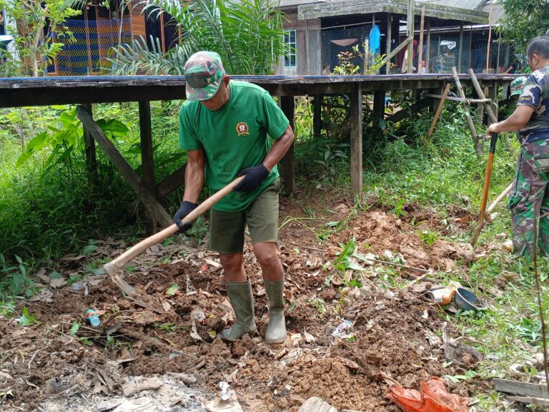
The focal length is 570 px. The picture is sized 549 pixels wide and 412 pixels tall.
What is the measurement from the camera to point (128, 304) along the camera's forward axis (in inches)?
174

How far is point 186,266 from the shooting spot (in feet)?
16.9

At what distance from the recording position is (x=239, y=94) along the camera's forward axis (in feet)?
11.6

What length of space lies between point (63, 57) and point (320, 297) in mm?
11632

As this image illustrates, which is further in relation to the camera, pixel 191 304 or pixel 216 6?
pixel 216 6

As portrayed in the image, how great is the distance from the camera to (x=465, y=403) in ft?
10.1

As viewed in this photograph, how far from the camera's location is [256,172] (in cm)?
352

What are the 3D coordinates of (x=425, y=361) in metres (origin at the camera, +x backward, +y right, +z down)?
(-3.60, 0.96, 0.99)

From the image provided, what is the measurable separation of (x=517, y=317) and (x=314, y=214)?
2936 mm

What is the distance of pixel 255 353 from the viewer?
3823mm

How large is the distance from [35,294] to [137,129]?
13.6ft

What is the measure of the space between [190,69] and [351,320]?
2.12 meters

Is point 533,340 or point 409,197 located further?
point 409,197

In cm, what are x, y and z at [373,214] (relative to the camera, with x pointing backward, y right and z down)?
(-627, 109, 9)

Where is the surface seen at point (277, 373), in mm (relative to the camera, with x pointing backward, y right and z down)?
(-3541, 21, 1032)

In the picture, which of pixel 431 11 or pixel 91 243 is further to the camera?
pixel 431 11

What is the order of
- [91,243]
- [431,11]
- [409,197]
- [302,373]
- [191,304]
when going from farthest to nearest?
[431,11] → [409,197] → [91,243] → [191,304] → [302,373]

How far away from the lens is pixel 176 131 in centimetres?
814

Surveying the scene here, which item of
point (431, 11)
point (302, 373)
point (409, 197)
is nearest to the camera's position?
point (302, 373)

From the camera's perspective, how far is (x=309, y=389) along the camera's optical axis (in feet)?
10.7

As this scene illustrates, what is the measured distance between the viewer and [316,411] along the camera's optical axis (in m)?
3.04

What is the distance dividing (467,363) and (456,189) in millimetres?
3913

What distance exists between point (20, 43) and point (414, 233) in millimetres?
8218
